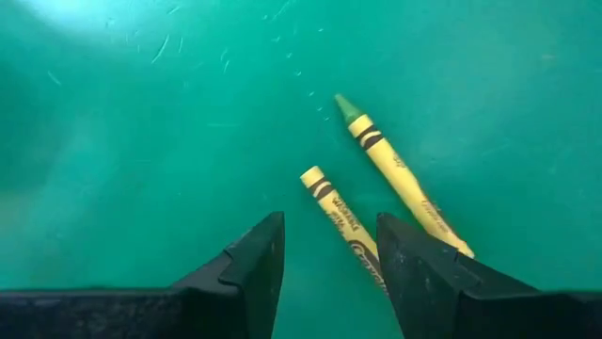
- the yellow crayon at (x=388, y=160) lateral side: right
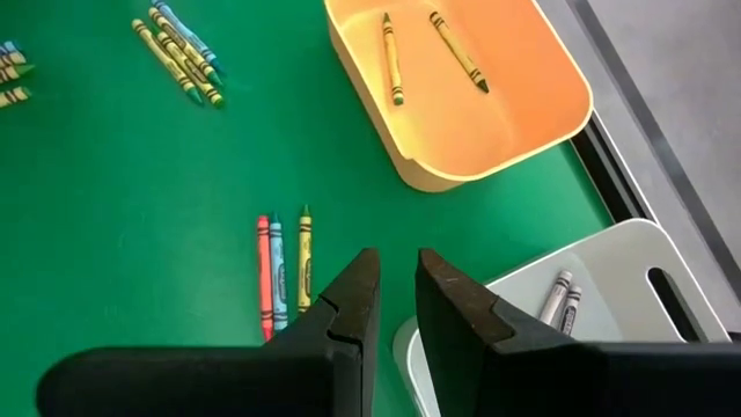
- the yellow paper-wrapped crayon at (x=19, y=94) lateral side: left
